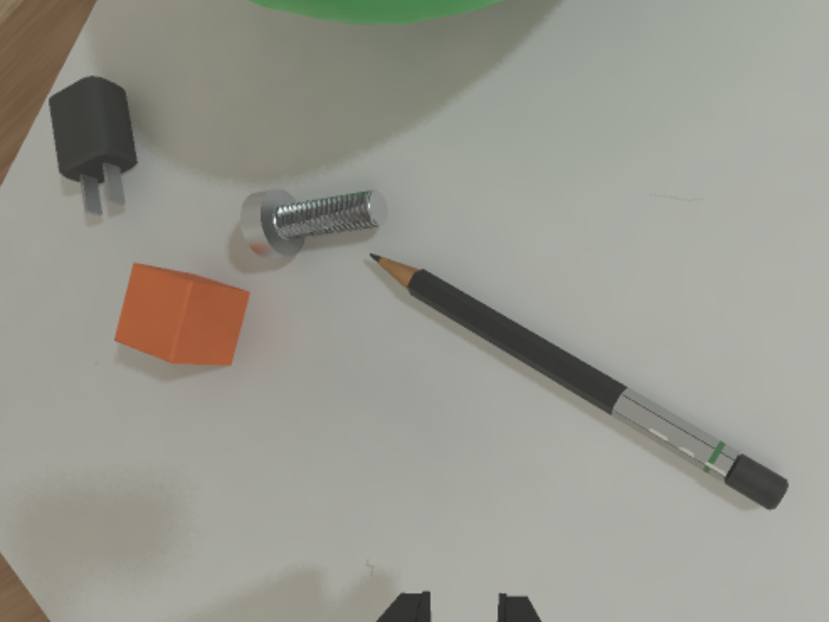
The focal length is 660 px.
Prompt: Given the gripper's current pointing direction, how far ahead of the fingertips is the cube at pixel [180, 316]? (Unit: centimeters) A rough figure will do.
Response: 9 centimeters

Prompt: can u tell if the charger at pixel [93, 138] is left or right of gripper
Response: Left

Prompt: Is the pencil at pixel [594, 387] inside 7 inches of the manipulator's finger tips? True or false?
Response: True

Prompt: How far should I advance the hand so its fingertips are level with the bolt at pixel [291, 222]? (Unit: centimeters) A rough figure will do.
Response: 10 centimeters

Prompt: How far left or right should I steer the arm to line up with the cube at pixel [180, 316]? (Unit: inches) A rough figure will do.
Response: 4 inches to the left

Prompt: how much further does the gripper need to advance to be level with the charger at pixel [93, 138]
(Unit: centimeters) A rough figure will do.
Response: 14 centimeters

